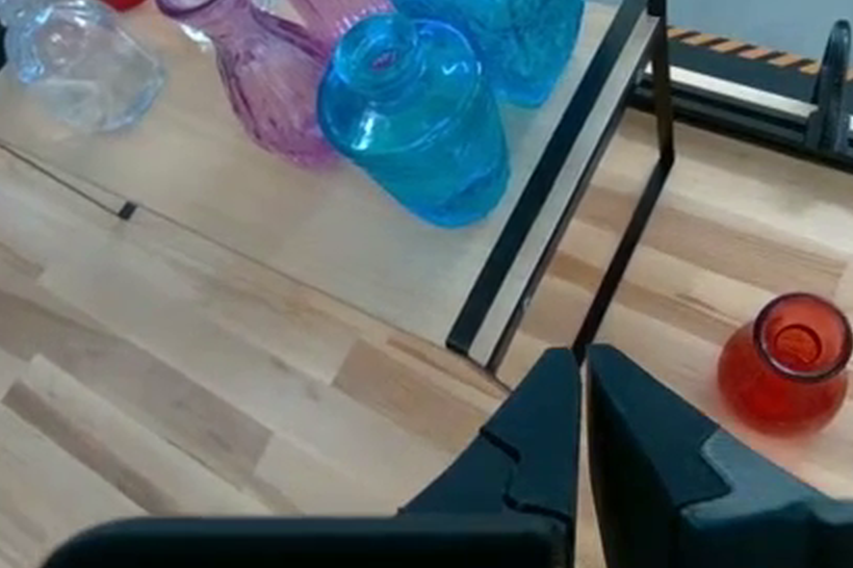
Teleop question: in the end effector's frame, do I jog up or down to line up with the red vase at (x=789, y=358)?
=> down
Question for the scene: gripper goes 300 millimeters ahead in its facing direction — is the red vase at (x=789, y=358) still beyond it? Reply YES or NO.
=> NO
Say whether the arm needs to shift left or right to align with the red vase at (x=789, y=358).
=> right
